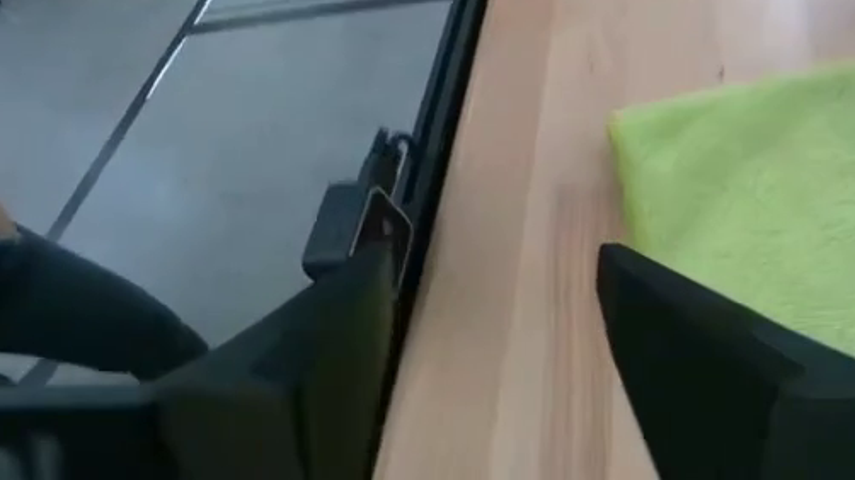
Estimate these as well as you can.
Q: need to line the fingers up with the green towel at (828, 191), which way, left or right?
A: Looks like right.
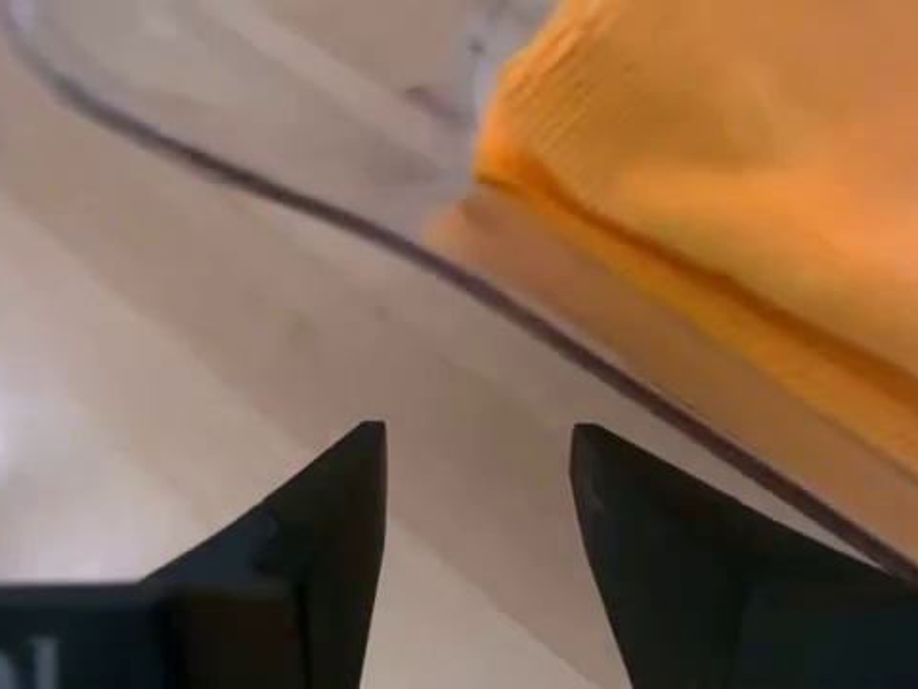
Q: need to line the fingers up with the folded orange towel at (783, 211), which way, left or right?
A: Looks like right.
